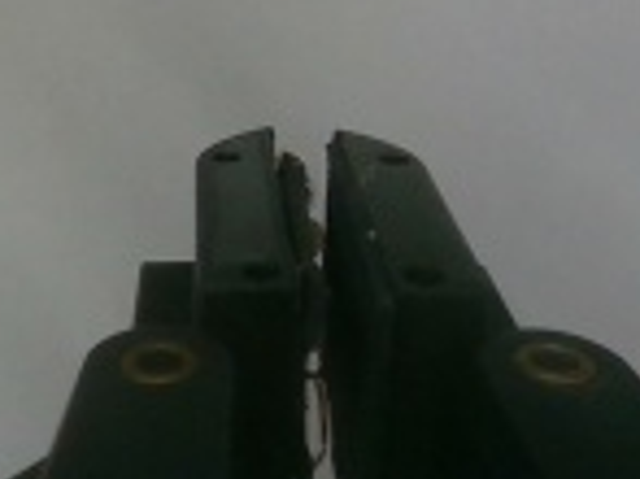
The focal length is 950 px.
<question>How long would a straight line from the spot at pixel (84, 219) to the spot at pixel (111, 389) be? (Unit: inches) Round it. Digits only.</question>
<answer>4</answer>
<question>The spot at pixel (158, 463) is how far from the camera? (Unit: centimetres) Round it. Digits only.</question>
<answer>6</answer>
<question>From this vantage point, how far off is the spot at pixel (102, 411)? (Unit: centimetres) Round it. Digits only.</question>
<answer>7</answer>
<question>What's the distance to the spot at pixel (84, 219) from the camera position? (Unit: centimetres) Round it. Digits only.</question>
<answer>17</answer>
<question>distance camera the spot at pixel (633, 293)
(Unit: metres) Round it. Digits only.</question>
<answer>0.18</answer>
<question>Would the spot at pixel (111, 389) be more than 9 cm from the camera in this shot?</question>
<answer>No.</answer>
